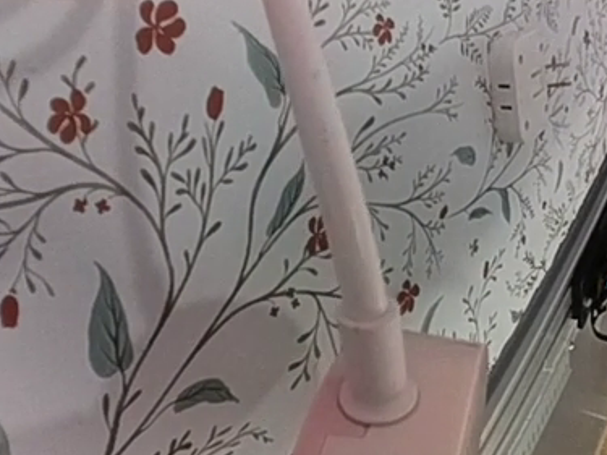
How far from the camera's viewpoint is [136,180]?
0.147 meters

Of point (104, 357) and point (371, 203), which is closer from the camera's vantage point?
point (104, 357)

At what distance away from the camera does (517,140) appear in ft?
0.987

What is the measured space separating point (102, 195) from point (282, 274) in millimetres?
75

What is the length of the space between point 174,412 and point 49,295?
57 millimetres

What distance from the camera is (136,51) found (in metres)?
0.141

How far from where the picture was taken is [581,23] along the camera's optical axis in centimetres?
40.8

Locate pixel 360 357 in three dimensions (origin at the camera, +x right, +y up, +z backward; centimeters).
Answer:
(0.9, -2.1, -8.8)

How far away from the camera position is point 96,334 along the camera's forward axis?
0.469 ft

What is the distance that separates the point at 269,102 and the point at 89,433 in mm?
116

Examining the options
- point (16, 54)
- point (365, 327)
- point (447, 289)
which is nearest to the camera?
point (365, 327)

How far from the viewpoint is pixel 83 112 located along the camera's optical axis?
13.3cm

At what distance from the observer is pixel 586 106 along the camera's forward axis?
44.0 cm

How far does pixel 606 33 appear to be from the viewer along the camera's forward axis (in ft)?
1.563

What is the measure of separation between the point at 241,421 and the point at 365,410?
0.109 metres

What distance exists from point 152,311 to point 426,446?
0.316 ft

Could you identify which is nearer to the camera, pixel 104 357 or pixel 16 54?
pixel 16 54

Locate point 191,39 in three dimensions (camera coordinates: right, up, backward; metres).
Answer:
(-0.033, 0.054, -0.153)

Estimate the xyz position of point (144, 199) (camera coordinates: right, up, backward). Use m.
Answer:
(-0.044, 0.008, -0.150)

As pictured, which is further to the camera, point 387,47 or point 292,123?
point 387,47

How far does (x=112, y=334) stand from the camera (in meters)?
0.147

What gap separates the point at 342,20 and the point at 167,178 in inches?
3.66

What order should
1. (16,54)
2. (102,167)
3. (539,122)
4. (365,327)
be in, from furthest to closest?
1. (539,122)
2. (102,167)
3. (16,54)
4. (365,327)
